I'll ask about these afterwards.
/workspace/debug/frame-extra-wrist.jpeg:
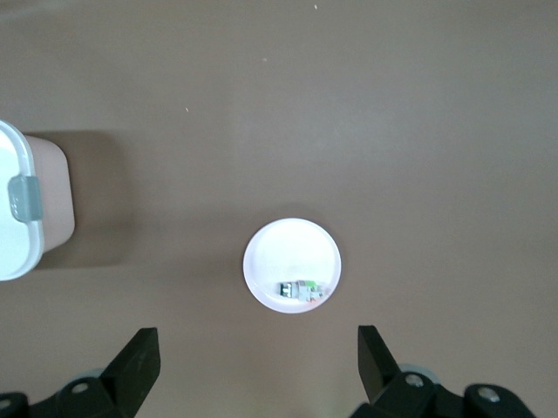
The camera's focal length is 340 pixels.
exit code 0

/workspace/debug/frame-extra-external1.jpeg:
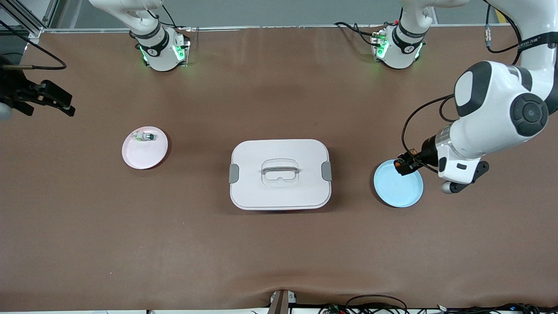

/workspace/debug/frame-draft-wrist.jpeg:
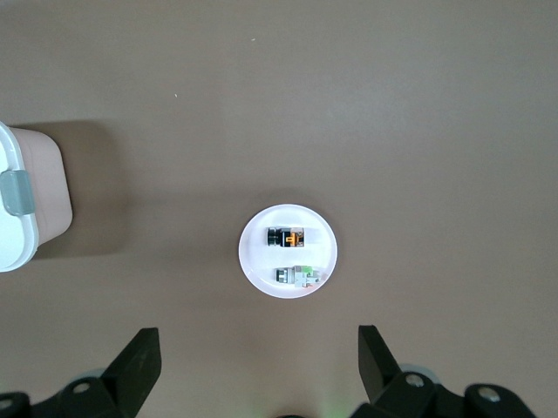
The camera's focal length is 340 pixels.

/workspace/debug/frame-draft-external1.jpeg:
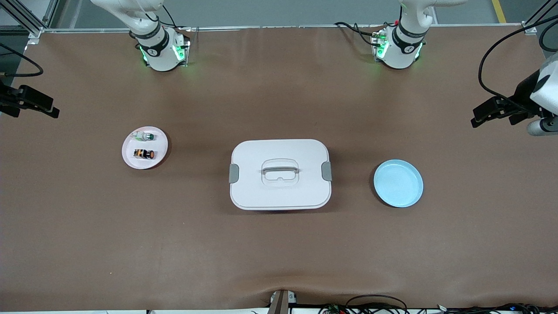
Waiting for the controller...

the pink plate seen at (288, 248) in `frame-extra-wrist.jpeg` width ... 184 millimetres
